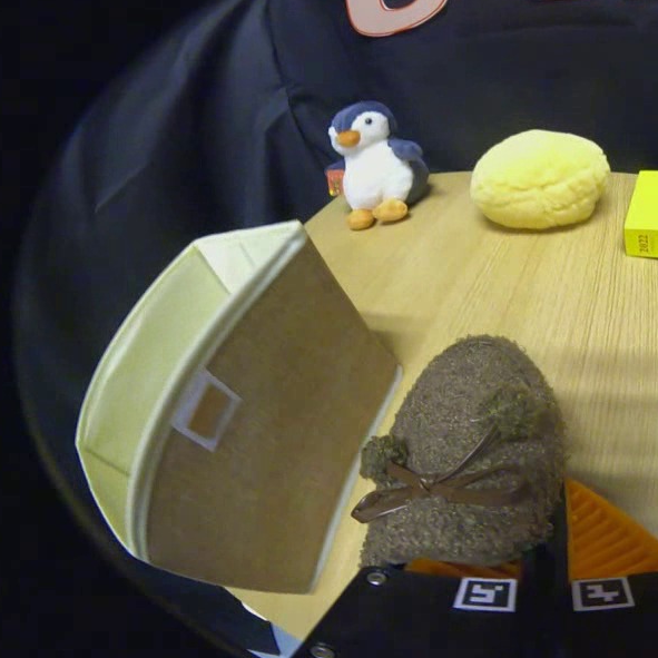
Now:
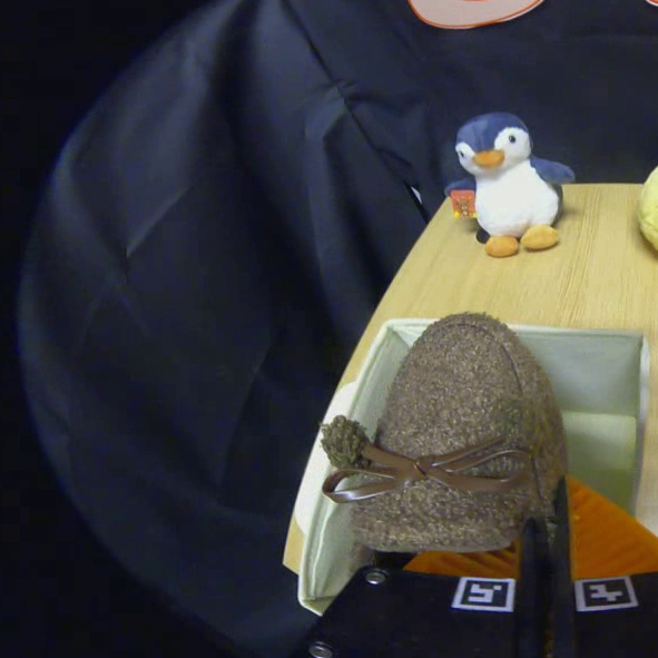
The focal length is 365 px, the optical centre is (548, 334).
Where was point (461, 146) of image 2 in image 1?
[330, 129]
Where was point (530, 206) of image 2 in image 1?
[382, 181]
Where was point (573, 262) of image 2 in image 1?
[412, 232]
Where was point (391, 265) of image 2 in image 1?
hidden
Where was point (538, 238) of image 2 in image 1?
[386, 211]
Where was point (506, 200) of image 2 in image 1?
[363, 177]
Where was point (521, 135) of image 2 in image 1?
[378, 118]
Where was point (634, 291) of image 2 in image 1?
[451, 255]
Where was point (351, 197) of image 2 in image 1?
[281, 186]
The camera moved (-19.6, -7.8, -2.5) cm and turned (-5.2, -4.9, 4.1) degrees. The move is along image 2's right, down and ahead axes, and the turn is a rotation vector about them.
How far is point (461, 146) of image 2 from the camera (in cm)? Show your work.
Match in image 1: (330, 129)
Lens distortion: too large to triangulate
Depth: about 39.6 cm
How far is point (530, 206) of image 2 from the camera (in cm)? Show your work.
Match in image 1: (382, 181)
Lens distortion: too large to triangulate
Depth: about 46.6 cm
